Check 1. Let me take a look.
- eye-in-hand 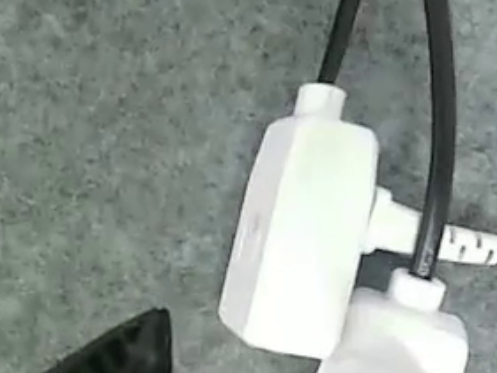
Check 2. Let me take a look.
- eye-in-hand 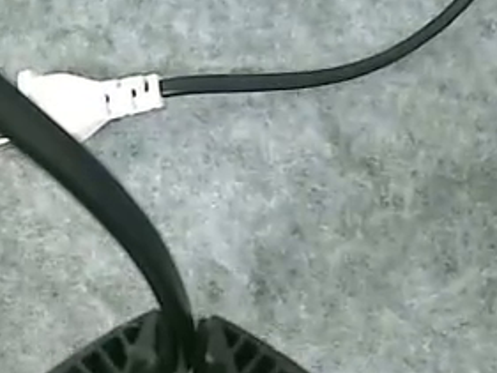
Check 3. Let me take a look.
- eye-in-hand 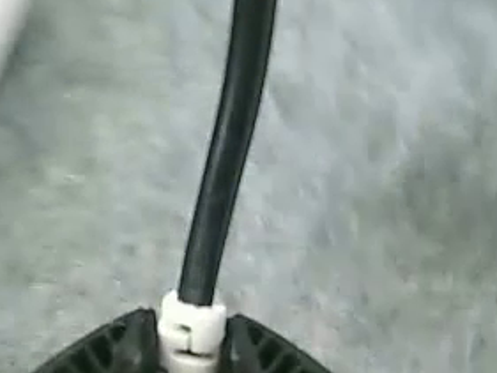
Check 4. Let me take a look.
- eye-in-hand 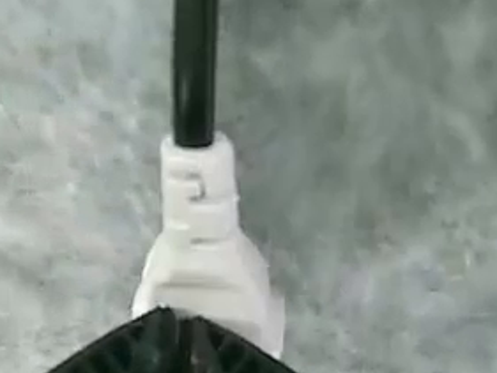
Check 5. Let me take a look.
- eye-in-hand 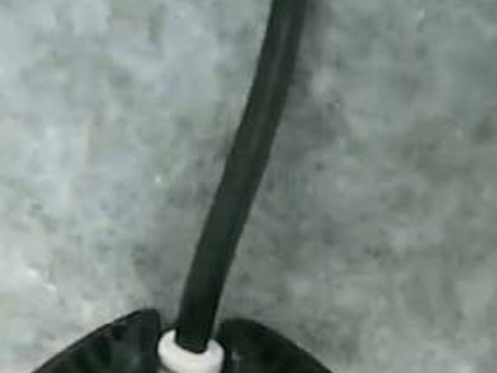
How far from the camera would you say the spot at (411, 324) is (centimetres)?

12.1

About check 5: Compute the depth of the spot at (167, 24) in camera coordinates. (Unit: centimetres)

10.4

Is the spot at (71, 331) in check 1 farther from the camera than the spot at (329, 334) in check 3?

No

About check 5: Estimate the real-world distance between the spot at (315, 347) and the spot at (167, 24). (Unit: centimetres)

5.4

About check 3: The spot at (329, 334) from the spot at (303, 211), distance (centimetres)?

3.5

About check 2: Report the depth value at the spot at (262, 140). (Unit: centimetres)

21.9

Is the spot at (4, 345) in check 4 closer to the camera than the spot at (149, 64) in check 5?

No

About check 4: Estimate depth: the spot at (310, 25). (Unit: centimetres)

10.3

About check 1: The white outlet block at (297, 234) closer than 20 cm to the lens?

Yes

